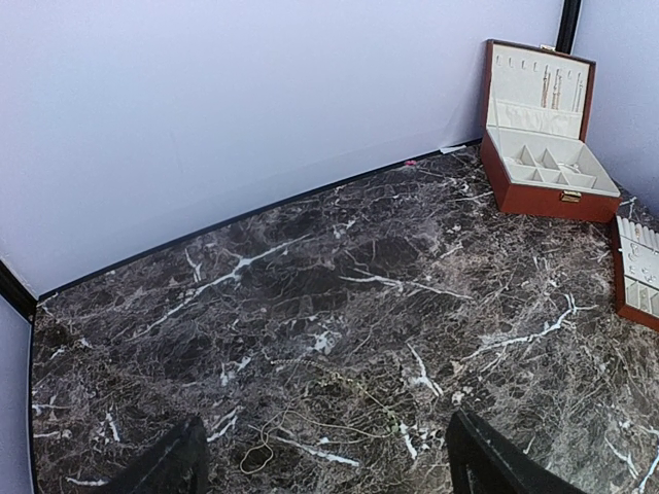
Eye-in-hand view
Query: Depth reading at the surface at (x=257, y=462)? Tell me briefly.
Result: I'd say 0.296 metres.
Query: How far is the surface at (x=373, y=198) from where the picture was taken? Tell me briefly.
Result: Roughly 0.550 metres from the viewpoint.
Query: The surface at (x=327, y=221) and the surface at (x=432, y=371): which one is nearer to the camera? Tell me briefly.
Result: That's the surface at (x=432, y=371).
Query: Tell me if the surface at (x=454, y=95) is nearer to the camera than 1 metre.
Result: Yes
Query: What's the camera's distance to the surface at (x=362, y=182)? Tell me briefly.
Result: Depth: 0.580 metres.
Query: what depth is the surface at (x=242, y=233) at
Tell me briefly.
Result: I'd estimate 0.515 metres.
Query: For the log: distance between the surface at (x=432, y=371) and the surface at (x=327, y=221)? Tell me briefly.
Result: Roughly 0.264 metres.
